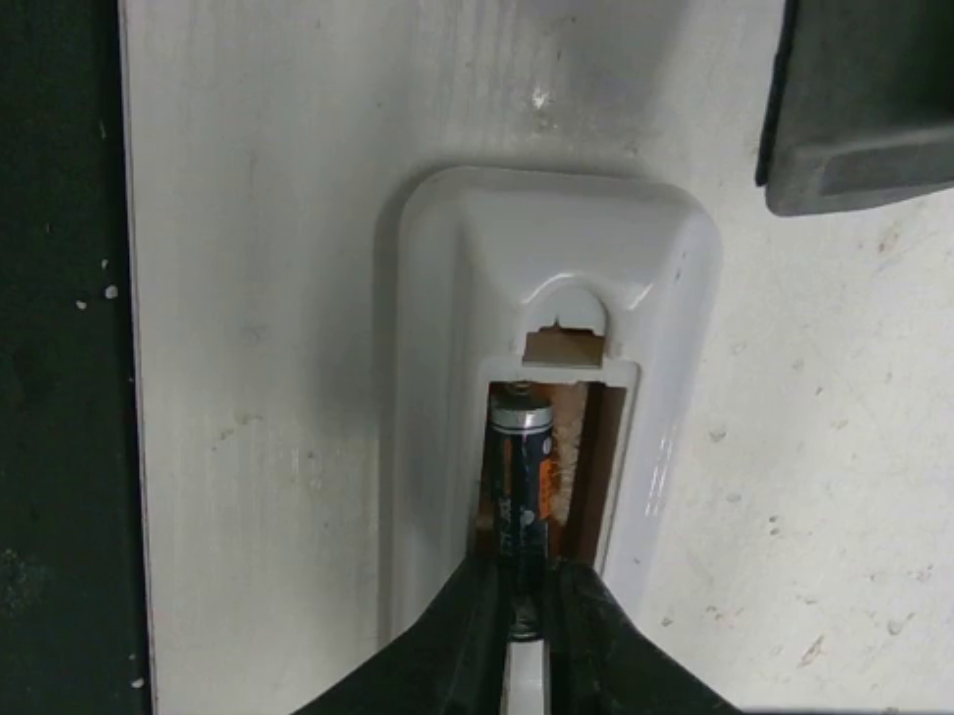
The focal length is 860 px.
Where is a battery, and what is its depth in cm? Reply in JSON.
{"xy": [521, 462], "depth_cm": 13.5}
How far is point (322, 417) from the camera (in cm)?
15.0
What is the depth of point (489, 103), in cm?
12.6
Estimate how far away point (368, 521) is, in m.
0.165
